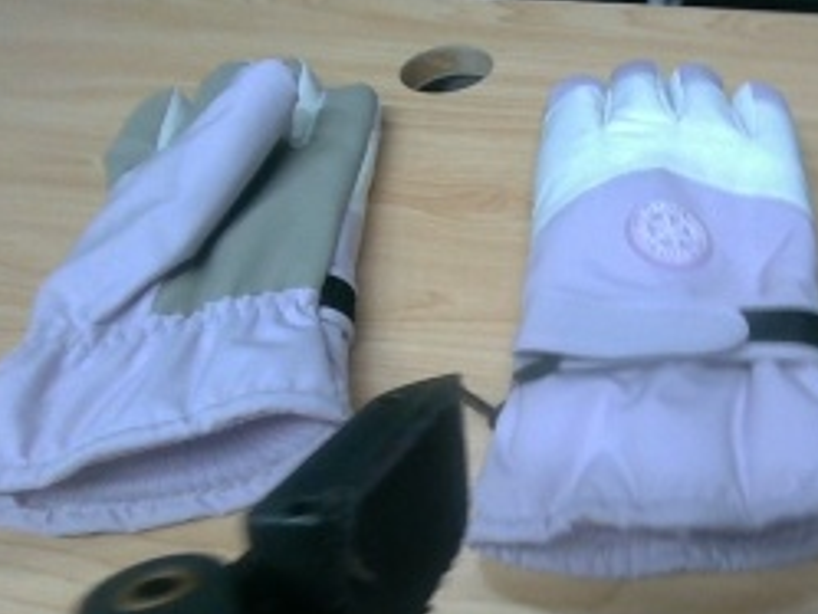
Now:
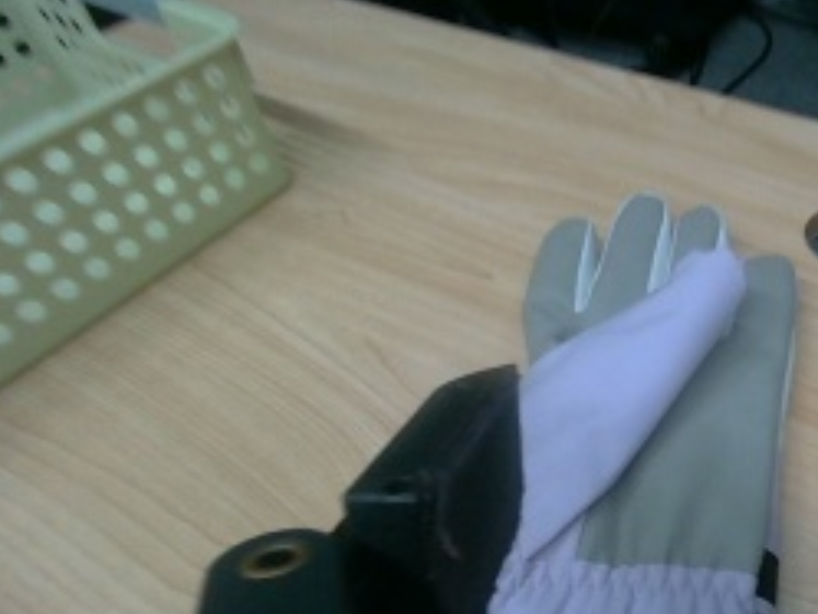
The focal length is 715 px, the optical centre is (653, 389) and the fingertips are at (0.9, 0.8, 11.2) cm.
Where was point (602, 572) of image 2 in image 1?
[176, 320]
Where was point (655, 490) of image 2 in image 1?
[226, 255]
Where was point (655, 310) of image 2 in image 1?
[207, 118]
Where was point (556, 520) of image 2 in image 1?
[124, 289]
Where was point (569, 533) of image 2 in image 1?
[143, 299]
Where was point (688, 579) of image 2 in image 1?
[252, 302]
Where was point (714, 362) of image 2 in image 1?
[290, 162]
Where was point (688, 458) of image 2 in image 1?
[258, 227]
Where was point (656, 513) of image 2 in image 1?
[226, 268]
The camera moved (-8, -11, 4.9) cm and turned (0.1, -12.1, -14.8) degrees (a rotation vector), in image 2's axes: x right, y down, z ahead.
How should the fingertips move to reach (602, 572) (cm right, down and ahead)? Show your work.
In image 1: (176, 320)
Lens distortion: small
Without the rotation = (176, 320) rotated by (-0.1, 12.1, 14.8) degrees = (397, 239)
Disparity in y = 239 − 572 = -333 px
Pixels from centre = 239 − 389 = -150 px
Depth = (focal length × move down − pixels from centre × move ahead) ÷ disparity = (715 × (-11) − (-150) × 4.9) ÷ (-333) = (-7865 − (-735)) ÷ (-333) = -7130 ÷ (-333) = 21.4 cm
Right of the camera = (x − centre x) × depth ÷ focal length = (602 − 653) × 21.4 ÷ 715 = -1.5 cm
Down from the camera = (y − centre y) × depth ÷ focal length = (572 − 389) × 21.4 ÷ 715 = 5.5 cm
From the fingertips = (right, down, depth) − fingertips = (-1.5, 5.5, 21.4) − (0.9, 0.8, 11.2) = (-2.4, 4.7, 10.2) cm
Would closing now pinch that exact spot? no
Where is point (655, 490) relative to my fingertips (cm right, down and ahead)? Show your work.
In image 1: (226, 255)
Lens distortion: small
Without the rotation = (226, 255) rotated by (-0.1, 12.1, 14.8) degrees = (451, 191)
Disparity in y = 191 − 490 = -299 px
Pixels from centre = 191 − 389 = -198 px
Depth = (focal length × move down − pixels from centre × move ahead) ÷ disparity = (715 × (-11) − (-198) × 4.9) ÷ (-299) = (-7865 − (-970.2)) ÷ (-299) = -6894.8 ÷ (-299) = 23.1 cm
Right of the camera = (x − centre x) × depth ÷ focal length = (655 − 653) × 23.1 ÷ 715 = 0.1 cm
Down from the camera = (y − centre y) × depth ÷ focal length = (490 − 389) × 23.1 ÷ 715 = 3.3 cm
From the fingertips = (right, down, depth) − fingertips = (0.1, 3.3, 23.1) − (0.9, 0.8, 11.2) = (-0.8, 2.5, 11.9) cm
Would closing now pinch that exact spot? no
